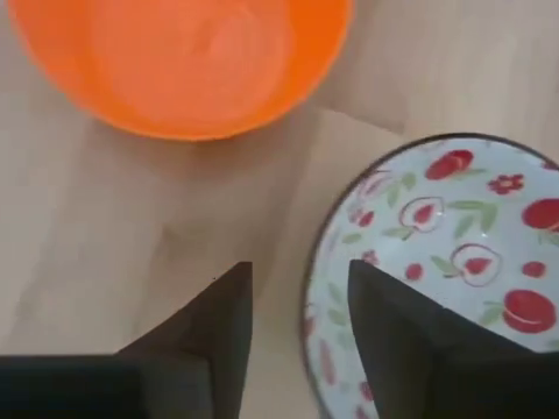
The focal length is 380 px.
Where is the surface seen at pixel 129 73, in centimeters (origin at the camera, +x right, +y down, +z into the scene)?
(-6.4, -5.8, 16.1)

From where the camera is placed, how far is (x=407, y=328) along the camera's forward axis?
0.235ft

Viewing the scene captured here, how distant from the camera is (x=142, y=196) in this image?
0.162 meters

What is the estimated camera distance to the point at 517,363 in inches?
1.84

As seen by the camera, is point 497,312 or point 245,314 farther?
point 497,312

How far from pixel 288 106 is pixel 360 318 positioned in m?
0.071

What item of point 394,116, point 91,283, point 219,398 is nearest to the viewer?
point 219,398

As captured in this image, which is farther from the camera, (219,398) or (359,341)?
(359,341)

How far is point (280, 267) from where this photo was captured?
17.1cm

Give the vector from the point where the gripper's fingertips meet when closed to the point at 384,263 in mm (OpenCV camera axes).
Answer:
(36, 3, 48)

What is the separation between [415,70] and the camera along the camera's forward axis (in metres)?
0.189

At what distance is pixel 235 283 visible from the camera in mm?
86

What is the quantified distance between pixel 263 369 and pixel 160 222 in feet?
0.259

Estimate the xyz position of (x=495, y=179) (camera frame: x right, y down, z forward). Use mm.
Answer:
(77, -11, 138)

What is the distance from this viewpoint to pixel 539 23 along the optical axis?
203 mm

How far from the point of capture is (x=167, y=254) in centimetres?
16.3

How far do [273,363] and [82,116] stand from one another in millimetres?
136

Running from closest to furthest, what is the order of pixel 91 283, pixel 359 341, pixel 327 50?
1. pixel 359 341
2. pixel 327 50
3. pixel 91 283

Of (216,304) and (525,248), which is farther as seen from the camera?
(525,248)

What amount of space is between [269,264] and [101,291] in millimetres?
72

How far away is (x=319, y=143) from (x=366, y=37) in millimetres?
58

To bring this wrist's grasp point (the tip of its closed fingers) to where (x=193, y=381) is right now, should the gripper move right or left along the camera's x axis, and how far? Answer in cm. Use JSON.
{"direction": "left", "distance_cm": 1.8}

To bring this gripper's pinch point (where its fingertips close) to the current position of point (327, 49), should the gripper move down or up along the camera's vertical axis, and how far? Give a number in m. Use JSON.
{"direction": "up", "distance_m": 0.077}

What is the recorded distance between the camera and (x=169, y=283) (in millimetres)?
162

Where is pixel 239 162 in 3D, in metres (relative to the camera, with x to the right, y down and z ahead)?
(-0.018, -0.021, 0.171)

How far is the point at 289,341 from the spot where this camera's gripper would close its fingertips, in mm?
72
